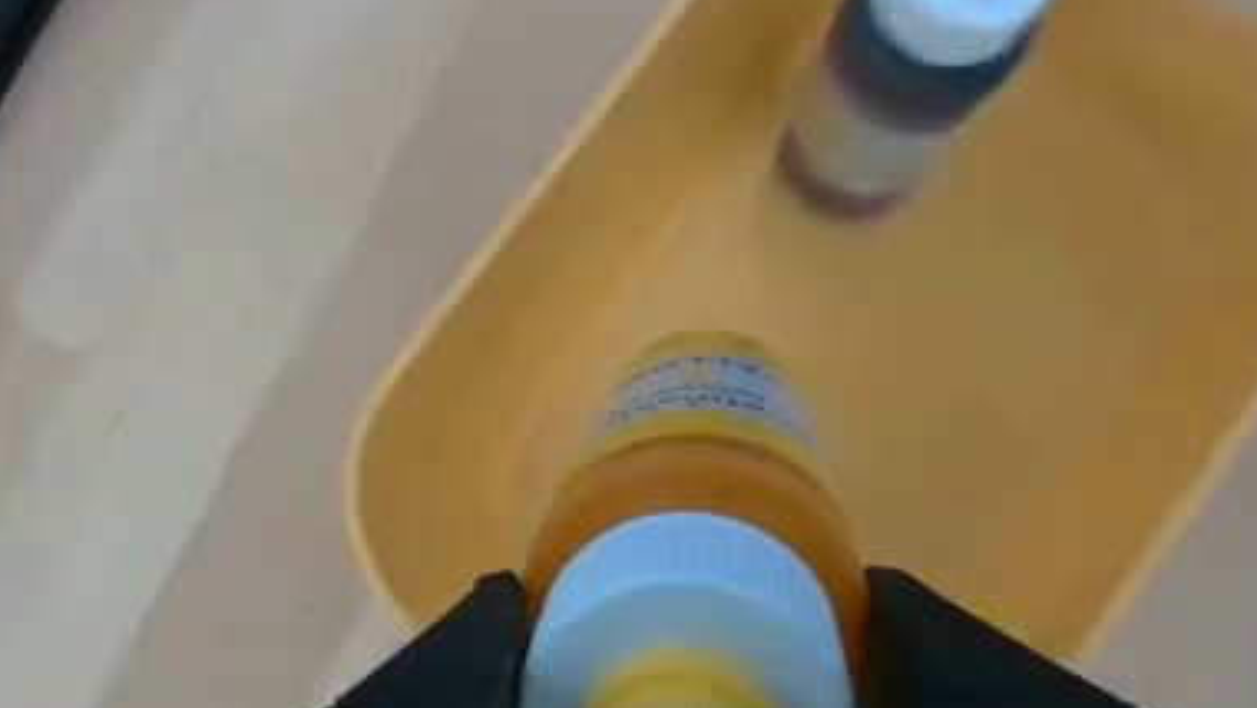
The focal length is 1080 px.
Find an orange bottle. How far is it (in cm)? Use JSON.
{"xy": [696, 587], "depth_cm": 8.7}
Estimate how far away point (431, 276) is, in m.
0.27
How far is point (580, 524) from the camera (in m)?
0.10
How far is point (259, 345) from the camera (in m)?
0.27
